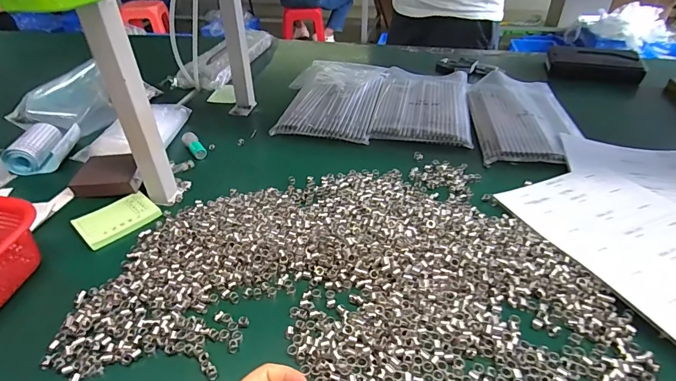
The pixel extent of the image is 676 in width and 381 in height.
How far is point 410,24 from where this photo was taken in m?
1.449

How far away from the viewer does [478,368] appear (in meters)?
0.372

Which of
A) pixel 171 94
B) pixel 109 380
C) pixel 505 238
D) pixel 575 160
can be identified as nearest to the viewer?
pixel 109 380

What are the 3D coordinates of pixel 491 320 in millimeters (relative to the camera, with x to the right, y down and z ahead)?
(158, 134, 410)

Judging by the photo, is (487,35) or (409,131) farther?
(487,35)

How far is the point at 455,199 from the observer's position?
58.6cm

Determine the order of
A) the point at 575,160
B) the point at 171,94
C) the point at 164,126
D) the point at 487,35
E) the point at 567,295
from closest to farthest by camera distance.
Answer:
the point at 567,295 < the point at 575,160 < the point at 164,126 < the point at 171,94 < the point at 487,35

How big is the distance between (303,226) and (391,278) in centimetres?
13.5

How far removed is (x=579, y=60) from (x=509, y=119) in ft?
1.395

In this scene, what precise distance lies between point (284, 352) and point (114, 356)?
0.165 metres

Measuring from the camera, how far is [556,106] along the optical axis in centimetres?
83.2

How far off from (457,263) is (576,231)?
17.7 cm

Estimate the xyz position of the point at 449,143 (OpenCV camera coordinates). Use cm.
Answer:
(20.3, -8.5, 72.3)

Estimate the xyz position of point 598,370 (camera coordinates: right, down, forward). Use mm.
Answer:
(240, 165, 367)

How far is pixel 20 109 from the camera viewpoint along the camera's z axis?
0.855 meters

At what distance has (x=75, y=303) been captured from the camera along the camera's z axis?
438 millimetres

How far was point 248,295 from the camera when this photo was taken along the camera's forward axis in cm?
44.9

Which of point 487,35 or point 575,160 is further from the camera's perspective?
point 487,35

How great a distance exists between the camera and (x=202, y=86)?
3.060ft

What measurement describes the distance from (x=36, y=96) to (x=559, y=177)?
99.9 centimetres

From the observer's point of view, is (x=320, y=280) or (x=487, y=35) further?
(x=487, y=35)

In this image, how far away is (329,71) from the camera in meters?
0.942

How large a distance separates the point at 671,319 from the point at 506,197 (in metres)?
0.234
